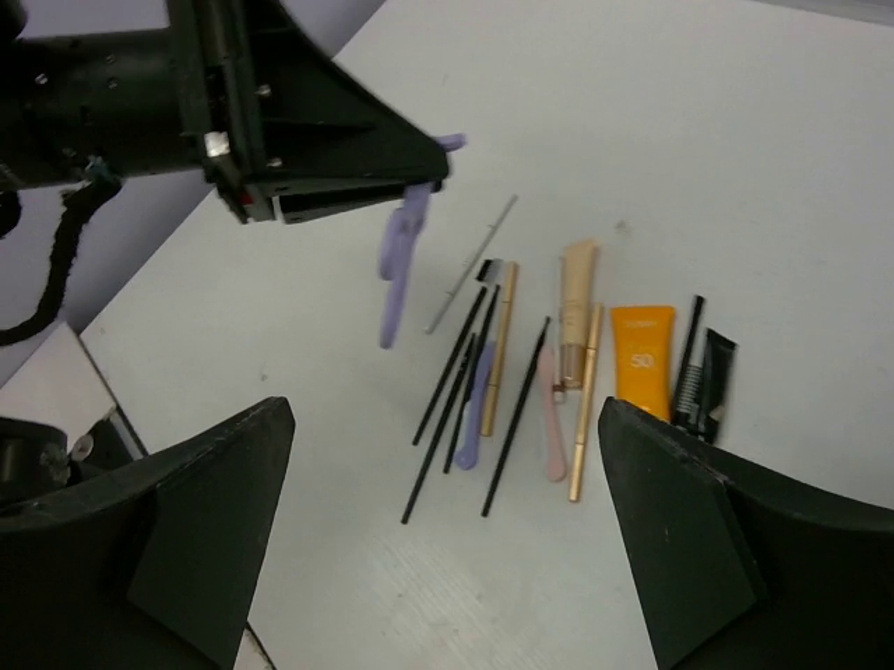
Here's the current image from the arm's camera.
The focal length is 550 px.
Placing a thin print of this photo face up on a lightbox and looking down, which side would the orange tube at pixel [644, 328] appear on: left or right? right
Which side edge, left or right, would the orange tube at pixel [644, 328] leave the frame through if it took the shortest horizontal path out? right
